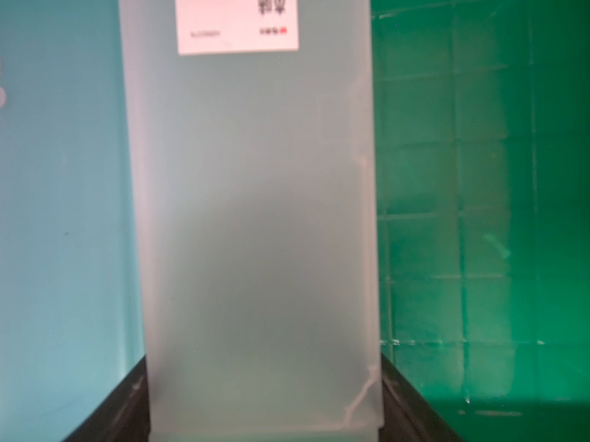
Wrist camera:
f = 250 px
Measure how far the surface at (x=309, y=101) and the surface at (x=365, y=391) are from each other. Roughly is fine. approximately 3 inches
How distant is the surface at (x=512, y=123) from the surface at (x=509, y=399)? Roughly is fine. approximately 4 inches
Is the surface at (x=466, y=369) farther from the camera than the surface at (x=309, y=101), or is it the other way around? the surface at (x=466, y=369)
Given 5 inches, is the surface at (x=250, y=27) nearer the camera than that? yes
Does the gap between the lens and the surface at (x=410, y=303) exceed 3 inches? yes
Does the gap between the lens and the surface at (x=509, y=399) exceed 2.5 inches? yes
